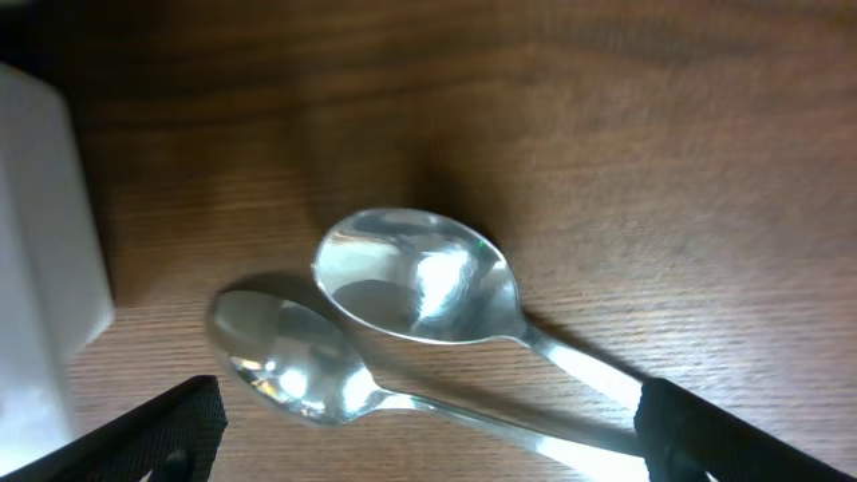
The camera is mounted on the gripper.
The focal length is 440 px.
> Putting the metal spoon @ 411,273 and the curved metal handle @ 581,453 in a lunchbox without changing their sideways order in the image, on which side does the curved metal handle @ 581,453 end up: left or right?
right
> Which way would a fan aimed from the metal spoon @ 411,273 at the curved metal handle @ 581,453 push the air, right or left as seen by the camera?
right
